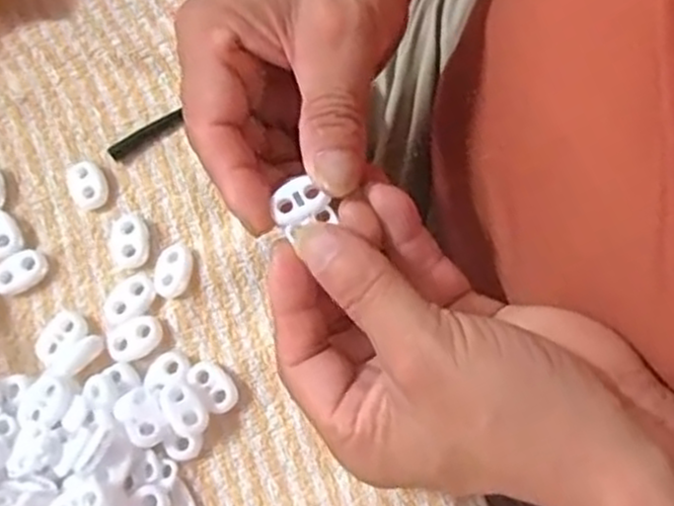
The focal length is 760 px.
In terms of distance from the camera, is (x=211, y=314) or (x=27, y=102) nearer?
(x=211, y=314)

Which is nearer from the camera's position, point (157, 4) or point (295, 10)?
point (295, 10)

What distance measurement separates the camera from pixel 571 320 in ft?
0.857

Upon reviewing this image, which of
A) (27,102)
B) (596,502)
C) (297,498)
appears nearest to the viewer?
(596,502)

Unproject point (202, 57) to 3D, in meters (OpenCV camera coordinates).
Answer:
(-0.047, -0.068, 0.267)

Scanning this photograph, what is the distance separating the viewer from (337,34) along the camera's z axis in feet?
0.875

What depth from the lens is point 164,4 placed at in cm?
36.3

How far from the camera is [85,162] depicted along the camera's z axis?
0.335 metres

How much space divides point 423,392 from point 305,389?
0.050 metres

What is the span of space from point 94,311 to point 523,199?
0.590 feet

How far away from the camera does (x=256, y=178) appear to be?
26.8 centimetres

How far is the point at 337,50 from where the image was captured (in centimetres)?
26.6

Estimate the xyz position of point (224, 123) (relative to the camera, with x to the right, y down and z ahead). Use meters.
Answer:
(-0.039, -0.045, 0.266)

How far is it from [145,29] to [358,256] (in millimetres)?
179

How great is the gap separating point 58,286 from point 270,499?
0.125m

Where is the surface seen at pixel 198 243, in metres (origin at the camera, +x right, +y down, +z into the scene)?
(-0.058, -0.004, 0.323)

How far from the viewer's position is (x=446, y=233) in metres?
0.327

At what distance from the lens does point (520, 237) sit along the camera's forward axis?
0.276 m

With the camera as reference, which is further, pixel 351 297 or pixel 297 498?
pixel 297 498

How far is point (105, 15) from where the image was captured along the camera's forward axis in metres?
0.362

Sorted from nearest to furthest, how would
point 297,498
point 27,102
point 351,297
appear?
point 351,297 → point 297,498 → point 27,102

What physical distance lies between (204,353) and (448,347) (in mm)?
120

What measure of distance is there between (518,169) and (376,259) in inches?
2.73
